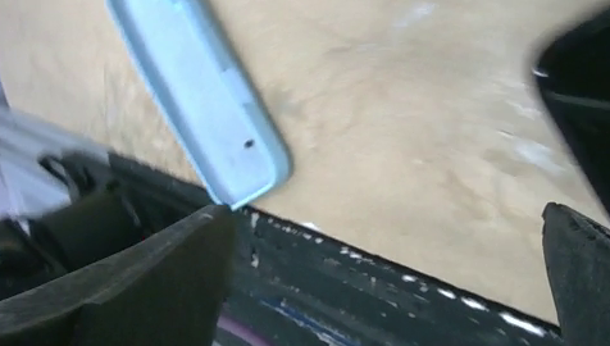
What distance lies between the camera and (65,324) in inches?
3.20

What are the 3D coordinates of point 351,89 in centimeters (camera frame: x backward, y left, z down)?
(-24.2, -2.1, -3.7)

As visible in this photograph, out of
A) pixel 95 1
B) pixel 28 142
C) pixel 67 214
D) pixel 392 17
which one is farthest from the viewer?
pixel 28 142

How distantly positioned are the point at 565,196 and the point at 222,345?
311 mm

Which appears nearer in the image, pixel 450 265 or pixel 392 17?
pixel 392 17

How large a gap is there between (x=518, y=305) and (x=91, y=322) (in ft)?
0.598

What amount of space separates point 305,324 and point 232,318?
81 millimetres

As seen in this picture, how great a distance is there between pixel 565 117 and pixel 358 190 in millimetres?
119

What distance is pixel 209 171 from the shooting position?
34.5 cm

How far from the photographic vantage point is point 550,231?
0.139m

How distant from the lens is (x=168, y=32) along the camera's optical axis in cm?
32.3

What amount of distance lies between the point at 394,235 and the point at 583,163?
0.110 metres

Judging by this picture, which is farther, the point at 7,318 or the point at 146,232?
the point at 146,232

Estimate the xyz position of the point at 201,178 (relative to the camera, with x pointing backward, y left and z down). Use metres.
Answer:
(-0.345, 0.060, 0.003)

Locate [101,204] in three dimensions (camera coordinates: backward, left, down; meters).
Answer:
(-0.416, 0.140, 0.021)

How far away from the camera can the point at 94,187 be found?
466 millimetres

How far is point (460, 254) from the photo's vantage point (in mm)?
233

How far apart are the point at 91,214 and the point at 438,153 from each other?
0.900 ft

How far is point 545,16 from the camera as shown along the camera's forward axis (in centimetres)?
16.6

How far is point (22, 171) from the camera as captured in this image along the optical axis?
24.28 inches

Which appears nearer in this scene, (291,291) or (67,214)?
(291,291)

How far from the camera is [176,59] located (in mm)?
329

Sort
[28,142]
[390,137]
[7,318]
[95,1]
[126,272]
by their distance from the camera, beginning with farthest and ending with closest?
[28,142]
[95,1]
[390,137]
[126,272]
[7,318]
